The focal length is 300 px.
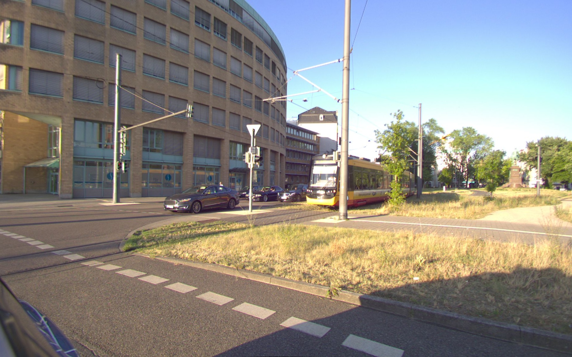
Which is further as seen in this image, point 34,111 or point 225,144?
point 225,144

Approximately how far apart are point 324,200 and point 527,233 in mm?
10020

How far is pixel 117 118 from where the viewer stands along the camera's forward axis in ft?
77.4

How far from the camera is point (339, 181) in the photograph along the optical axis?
1799cm

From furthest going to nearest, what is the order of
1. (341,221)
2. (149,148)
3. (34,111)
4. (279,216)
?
1. (149,148)
2. (34,111)
3. (279,216)
4. (341,221)

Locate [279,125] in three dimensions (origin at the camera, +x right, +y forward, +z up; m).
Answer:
(-0.31, 52.82, 8.94)

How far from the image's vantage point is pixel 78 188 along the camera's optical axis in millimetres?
26083

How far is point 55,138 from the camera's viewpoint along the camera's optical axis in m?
34.1

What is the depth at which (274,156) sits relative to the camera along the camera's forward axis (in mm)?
51925

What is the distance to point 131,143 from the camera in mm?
28755

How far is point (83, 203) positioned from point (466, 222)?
2498cm

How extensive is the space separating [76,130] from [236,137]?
694 inches

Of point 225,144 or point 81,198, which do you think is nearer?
point 81,198

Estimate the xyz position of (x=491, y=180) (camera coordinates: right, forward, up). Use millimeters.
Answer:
(19054, 26974, -247)

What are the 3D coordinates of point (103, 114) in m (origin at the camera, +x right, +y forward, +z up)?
(-16.00, 26.70, 5.53)

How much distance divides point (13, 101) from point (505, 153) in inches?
1609

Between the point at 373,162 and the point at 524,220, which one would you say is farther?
the point at 373,162

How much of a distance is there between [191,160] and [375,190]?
2016 cm

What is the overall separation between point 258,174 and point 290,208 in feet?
98.6

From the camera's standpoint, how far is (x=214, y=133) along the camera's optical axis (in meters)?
35.4

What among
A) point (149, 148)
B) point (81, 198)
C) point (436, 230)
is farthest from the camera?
point (149, 148)

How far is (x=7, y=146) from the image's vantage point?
100 feet

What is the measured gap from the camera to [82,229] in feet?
28.5
